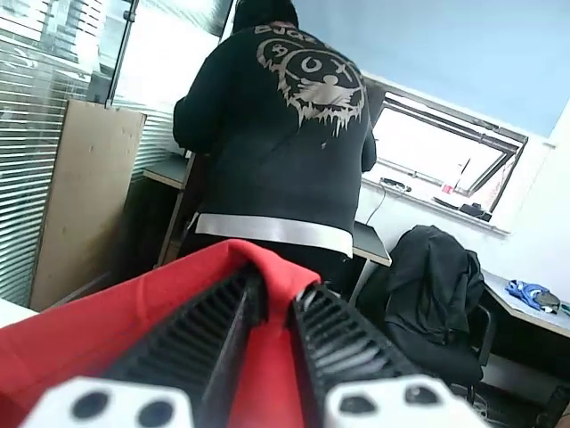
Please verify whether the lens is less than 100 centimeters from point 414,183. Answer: No
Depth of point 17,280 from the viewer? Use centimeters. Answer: 143.3 centimeters
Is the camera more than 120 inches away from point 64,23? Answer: No
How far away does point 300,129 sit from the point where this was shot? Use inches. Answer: 33.8 inches
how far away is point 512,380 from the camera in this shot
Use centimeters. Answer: 210.6 centimeters
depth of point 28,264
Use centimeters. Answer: 146.2 centimeters
